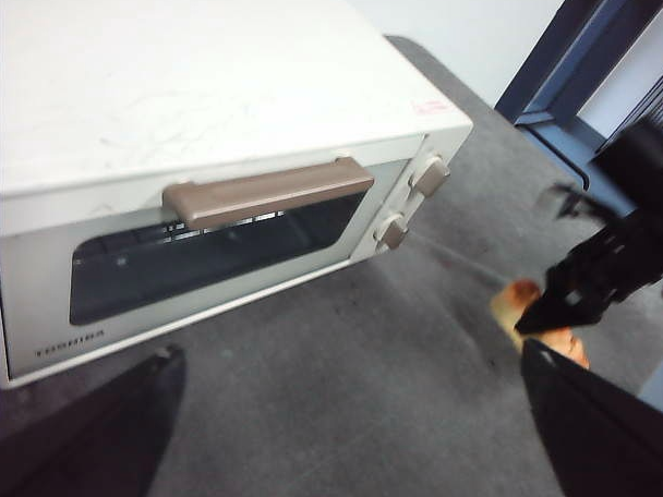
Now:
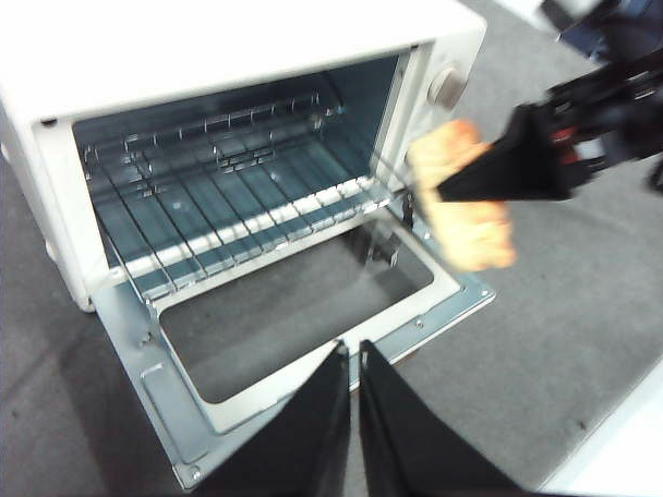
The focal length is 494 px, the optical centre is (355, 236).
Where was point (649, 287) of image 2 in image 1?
hidden
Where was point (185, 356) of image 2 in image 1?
hidden
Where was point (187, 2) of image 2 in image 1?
[180, 60]
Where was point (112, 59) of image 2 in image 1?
[95, 123]
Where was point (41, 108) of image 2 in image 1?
[6, 182]
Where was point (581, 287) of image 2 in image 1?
hidden
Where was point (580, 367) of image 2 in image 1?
[523, 466]
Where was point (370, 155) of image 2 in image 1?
[341, 229]
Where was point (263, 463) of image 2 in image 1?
on the gripper
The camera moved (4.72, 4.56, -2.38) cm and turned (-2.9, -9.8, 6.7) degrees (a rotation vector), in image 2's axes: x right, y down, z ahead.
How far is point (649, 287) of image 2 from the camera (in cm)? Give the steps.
Same point in image 1: hidden, so can't triangulate
Depth ≈ 55.1 cm
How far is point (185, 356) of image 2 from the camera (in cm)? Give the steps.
Same point in image 1: hidden, so can't triangulate
Depth ≈ 38.8 cm
